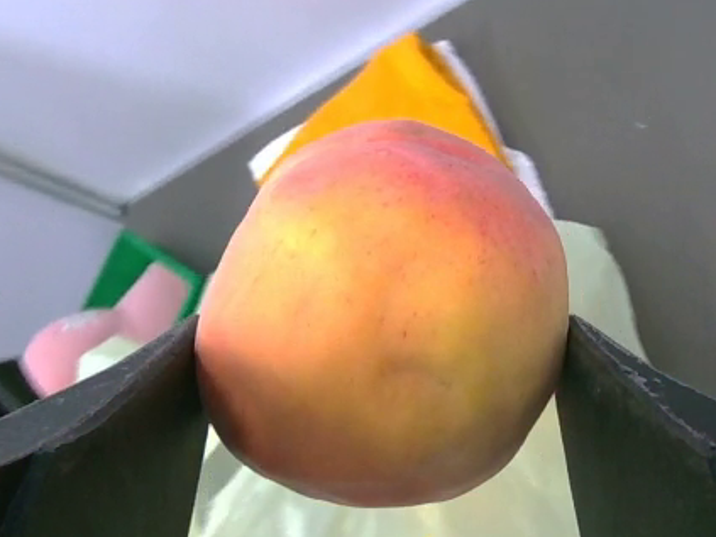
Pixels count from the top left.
the spot at (486, 36) camera distance: 60.8 centimeters.
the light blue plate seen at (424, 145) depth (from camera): Not in the image.
peach (x, y): (380, 312)
